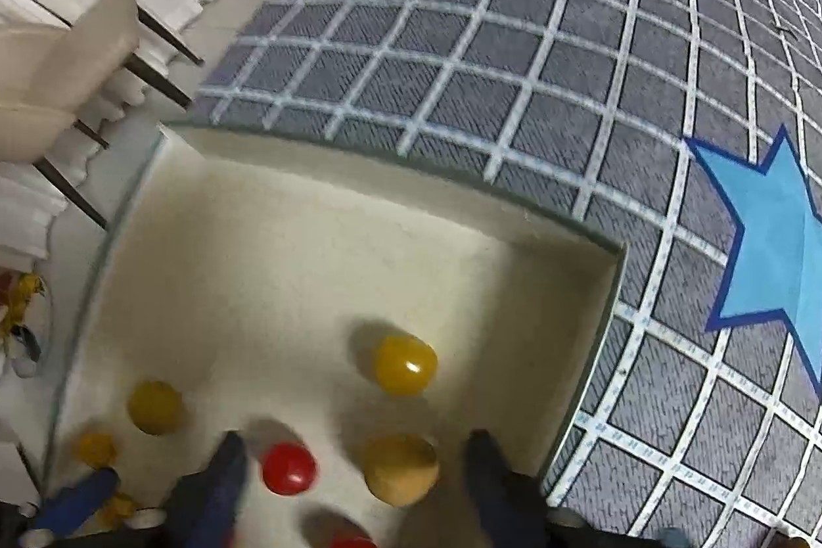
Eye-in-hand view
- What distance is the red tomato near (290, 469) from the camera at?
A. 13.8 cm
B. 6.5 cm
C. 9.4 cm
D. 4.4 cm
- A
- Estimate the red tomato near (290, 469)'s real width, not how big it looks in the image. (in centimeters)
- 2.0 cm.
